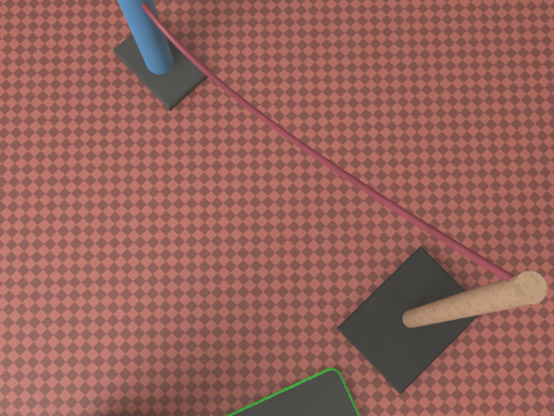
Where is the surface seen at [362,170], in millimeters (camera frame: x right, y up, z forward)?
(87, 38, 807)

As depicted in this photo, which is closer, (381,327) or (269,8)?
(381,327)

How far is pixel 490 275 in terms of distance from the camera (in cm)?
78.8

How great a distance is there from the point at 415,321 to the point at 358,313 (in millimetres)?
77

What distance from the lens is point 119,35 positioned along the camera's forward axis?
833 millimetres

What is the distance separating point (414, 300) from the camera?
76.8cm

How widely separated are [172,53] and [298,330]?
1.015ft

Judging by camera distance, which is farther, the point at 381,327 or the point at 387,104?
the point at 387,104

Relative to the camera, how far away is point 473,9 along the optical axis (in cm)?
83.9

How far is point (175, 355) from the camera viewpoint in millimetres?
773

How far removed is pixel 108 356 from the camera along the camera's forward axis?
773mm

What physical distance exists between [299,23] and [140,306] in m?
0.336

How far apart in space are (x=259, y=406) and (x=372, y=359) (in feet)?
0.386

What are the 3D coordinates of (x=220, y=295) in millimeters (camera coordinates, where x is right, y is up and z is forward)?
(-56, -86, 784)

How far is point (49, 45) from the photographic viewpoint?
0.831 metres

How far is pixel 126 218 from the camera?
0.798 meters

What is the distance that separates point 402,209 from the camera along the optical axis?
0.495 meters

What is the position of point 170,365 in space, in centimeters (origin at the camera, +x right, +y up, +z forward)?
(-10.3, -15.3, 77.1)

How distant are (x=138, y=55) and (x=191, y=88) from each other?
0.065 meters

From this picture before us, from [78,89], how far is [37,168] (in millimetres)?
92
